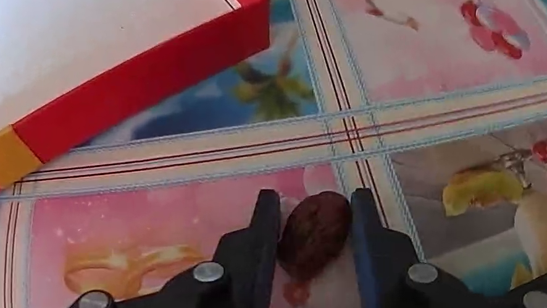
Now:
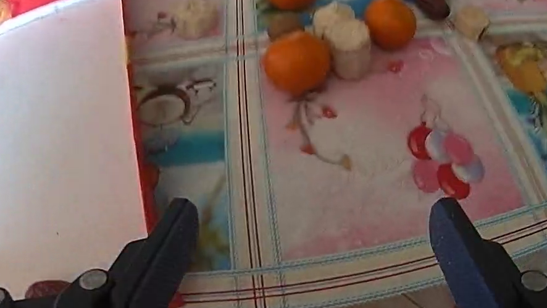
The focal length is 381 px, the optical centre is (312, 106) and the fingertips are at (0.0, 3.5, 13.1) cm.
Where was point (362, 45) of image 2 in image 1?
out of view
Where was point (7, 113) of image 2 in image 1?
out of view
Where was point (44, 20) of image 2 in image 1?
out of view
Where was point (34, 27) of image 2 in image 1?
out of view
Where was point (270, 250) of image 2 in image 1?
[357, 92]
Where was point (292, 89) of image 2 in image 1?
out of view
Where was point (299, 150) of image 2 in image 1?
[366, 12]
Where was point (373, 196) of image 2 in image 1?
[443, 51]
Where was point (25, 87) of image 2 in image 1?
out of view
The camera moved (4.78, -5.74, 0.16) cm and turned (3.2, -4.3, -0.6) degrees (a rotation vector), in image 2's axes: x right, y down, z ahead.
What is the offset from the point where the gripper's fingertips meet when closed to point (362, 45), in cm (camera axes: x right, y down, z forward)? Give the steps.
In image 1: out of view, so can't triangulate
Depth ≈ 19.7 cm
Right of the camera = (x − centre x) × depth ÷ focal length = (362 − 312) × 19.7 ÷ 381 = 2.6 cm
Down from the camera = (y − centre y) × depth ÷ focal length = (45 − 106) × 19.7 ÷ 381 = -3.2 cm
Offset = (right, down, depth) − fingertips = (2.6, -3.2, 19.7) − (0.0, 3.5, 13.1) = (2.6, -6.7, 6.6) cm
Would closing now pinch that exact spot? no
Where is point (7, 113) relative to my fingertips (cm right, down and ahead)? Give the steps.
In image 1: out of view, so can't triangulate
Depth ≈ 18.7 cm
Right of the camera ≈ -19.6 cm
Down from the camera ≈ 0.4 cm
Offset = (right, down, depth) − fingertips = (-19.6, 0.4, 18.7) − (0.0, 3.5, 13.1) = (-19.6, -3.1, 5.6) cm
Would closing now pinch that exact spot? no
